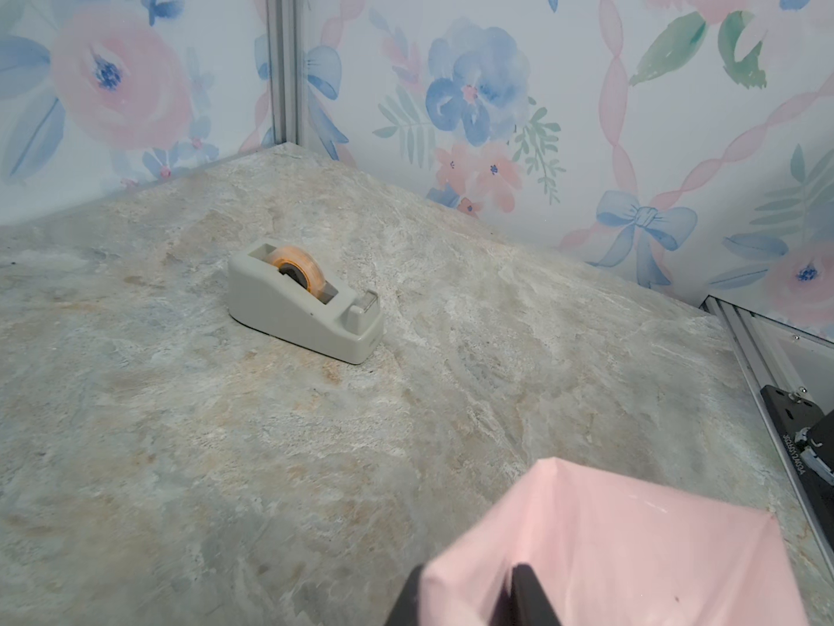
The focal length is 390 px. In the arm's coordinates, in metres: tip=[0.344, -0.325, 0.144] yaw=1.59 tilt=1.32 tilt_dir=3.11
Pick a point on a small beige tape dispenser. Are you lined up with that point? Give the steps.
Small beige tape dispenser: at (287, 298)
Going straight down, the gripper lands at: (471, 586)
Offset right in the picture ≈ -0.122 m
Offset up in the picture ≈ 0.218 m
Picture right, in the arm's axes = (cos(yaw), sin(yaw)) = (cos(1.59), sin(1.59)) = (-0.019, 1.000)
Picture up, in the arm's axes = (-sin(yaw), cos(yaw)) = (-1.000, -0.019)
Move = offset right × picture right + offset up × picture up = -0.122 × (-0.019, 1.000) + 0.218 × (-1.000, -0.019) = (-0.216, -0.126) m
Goal = tip + move = (0.344, -0.325) + (-0.216, -0.126) = (0.128, -0.451) m
Distance to move = √((-0.216)² + (-0.126)²) = 0.250 m
Lined up (within 0.02 m)? 0.250 ≥ 0.02, so no
